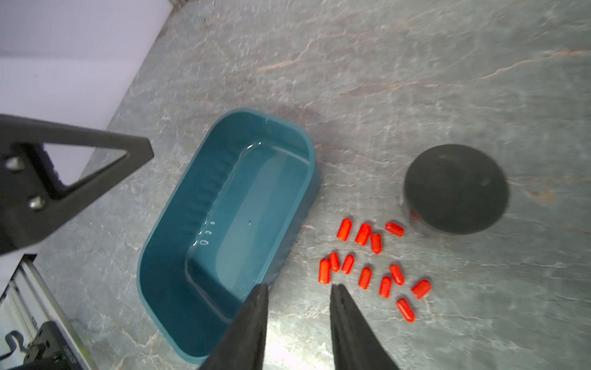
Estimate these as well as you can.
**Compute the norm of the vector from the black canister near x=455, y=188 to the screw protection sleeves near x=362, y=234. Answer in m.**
Approximately 0.094 metres.

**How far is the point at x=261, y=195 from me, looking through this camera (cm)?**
The point at x=261, y=195 sits about 29.3 centimetres away.

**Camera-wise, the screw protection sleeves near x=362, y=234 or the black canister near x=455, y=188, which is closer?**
That would be the black canister.

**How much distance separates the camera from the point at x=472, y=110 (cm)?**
Approximately 22.9 centimetres.

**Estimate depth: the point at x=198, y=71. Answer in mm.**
439 millimetres or so.

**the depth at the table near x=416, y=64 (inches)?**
Roughly 10.6 inches from the viewpoint.

